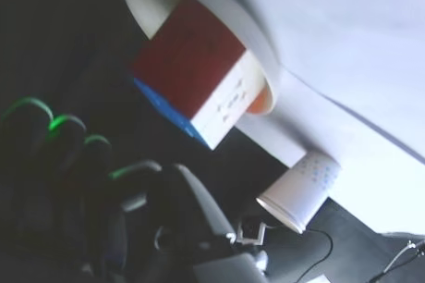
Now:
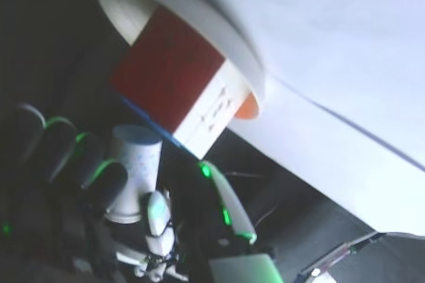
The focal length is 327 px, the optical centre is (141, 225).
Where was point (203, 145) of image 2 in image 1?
[216, 136]
